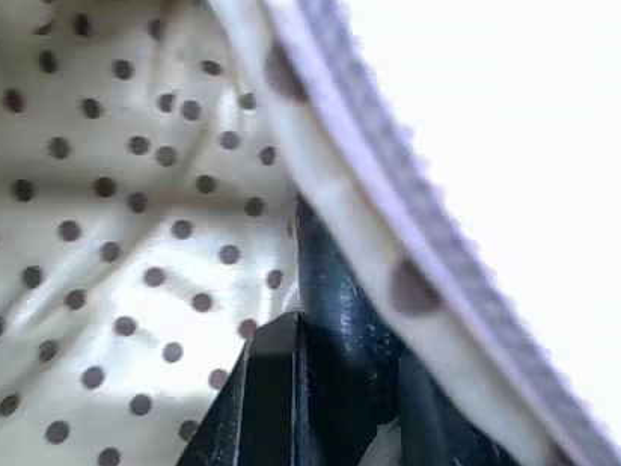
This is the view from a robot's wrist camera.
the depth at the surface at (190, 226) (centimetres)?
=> 12.3 centimetres.
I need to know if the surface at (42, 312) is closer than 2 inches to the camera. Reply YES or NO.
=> NO
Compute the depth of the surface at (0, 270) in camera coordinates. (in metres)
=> Approximately 0.108 metres.
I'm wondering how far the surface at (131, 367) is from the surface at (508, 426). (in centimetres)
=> approx 7.4 centimetres
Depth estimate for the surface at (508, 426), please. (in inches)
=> About 2.5 inches from the camera.
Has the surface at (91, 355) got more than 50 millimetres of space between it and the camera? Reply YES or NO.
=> YES
